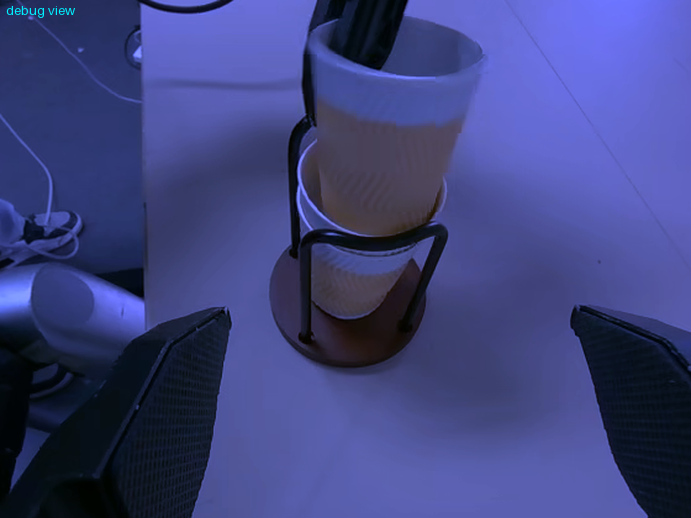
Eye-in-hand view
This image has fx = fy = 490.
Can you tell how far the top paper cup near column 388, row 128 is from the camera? 7.1 in.
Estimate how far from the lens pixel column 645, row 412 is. 3.0 in.
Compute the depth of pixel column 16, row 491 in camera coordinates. 2.2 in.
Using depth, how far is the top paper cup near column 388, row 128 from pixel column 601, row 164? 13.0 in.
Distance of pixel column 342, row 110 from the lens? 7.2 in.
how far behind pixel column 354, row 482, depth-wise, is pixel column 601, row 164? 6.1 in.
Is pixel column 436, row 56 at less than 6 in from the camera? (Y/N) N.
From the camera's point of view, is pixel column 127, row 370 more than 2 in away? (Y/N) Y.
